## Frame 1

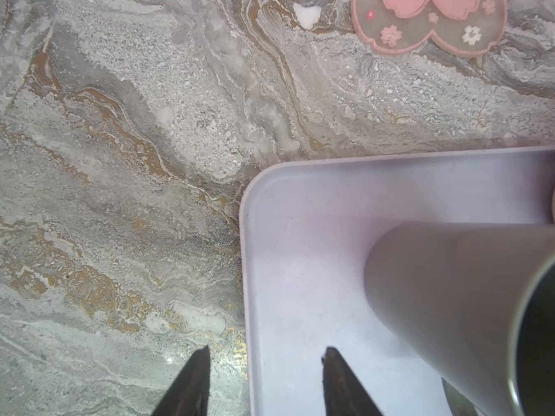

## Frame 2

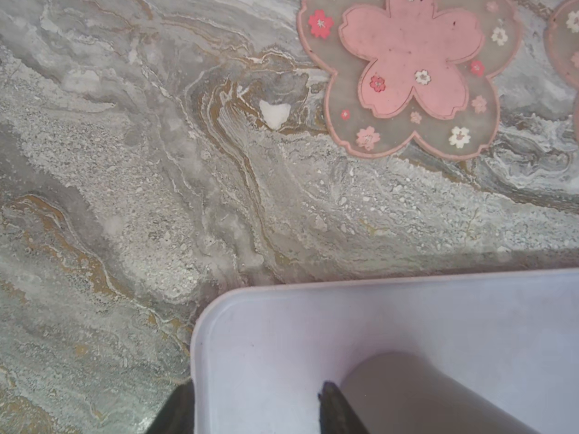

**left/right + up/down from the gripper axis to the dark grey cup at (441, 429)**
Right: 73 millimetres, down: 35 millimetres

